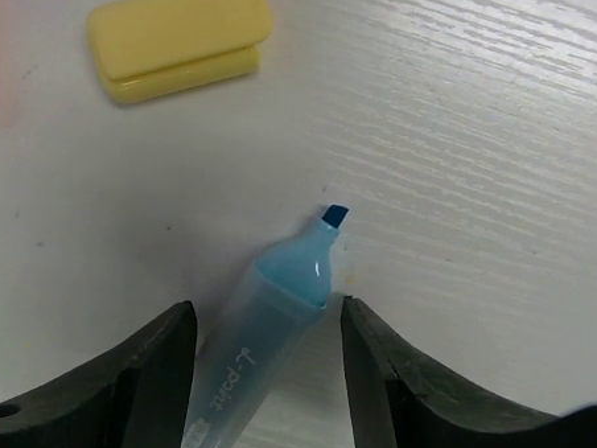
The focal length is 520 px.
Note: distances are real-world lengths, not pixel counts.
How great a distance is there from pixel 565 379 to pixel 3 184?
17.0 centimetres

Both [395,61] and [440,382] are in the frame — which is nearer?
[440,382]

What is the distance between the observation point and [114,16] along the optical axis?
0.121 m

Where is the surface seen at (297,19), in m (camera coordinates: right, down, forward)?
(0.000, -0.052, 0.134)

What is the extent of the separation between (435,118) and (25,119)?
110mm

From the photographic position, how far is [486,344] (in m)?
0.149

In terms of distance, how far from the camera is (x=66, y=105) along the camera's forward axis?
13.9cm

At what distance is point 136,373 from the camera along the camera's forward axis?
0.092 meters

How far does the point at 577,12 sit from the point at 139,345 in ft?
0.430

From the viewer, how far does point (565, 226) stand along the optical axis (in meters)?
0.142

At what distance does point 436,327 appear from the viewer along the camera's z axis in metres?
0.148

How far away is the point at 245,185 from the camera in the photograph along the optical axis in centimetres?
14.2

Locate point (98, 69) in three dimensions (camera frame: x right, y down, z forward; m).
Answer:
(-0.048, -0.037, 0.126)

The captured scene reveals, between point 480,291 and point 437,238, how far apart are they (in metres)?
0.020

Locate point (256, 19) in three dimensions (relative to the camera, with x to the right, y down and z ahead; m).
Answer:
(-0.010, -0.046, 0.120)

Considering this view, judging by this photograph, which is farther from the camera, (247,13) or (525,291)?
(525,291)

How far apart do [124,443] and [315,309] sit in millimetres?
68

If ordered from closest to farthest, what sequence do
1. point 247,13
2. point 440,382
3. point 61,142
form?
point 440,382 < point 247,13 < point 61,142

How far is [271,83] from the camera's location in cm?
13.7

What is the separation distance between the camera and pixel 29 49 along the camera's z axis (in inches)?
5.39

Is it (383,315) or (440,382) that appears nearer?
(440,382)

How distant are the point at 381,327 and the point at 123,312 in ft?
0.249

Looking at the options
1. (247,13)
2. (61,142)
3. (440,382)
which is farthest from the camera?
(61,142)
